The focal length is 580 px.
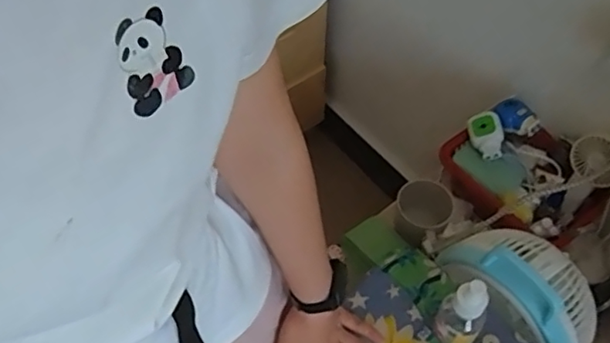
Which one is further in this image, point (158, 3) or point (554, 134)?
point (554, 134)

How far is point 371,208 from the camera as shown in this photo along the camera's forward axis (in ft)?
5.04

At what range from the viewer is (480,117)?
93.7 centimetres

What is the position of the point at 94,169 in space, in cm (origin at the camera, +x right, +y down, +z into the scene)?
(-9.8, -0.1, 27.0)

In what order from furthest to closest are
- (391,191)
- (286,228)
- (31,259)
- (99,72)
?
(391,191) > (286,228) > (31,259) > (99,72)

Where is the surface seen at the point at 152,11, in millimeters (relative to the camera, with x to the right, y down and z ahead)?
(-67, -70, 253)

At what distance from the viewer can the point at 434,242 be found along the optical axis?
2.904ft

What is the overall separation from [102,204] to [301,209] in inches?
8.26

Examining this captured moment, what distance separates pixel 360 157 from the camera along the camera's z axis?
152.7 cm

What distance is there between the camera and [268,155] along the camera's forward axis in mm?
428

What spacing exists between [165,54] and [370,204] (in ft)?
4.28

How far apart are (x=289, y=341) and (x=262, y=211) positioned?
19.2 centimetres

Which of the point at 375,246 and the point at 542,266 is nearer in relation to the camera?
the point at 542,266

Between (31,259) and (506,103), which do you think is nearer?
(31,259)

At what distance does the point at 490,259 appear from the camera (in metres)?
0.69

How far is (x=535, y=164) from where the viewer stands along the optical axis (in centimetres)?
94.6

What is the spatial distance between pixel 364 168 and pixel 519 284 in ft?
2.84

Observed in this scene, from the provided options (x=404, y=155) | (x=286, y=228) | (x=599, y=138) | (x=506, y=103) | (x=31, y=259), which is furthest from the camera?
(x=404, y=155)

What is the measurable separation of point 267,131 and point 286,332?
0.26 m

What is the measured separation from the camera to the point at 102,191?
28.1cm

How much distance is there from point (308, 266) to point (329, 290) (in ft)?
0.15

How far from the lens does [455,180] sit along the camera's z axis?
0.96 m

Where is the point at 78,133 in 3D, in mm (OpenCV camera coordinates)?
(-99, -17, 254)
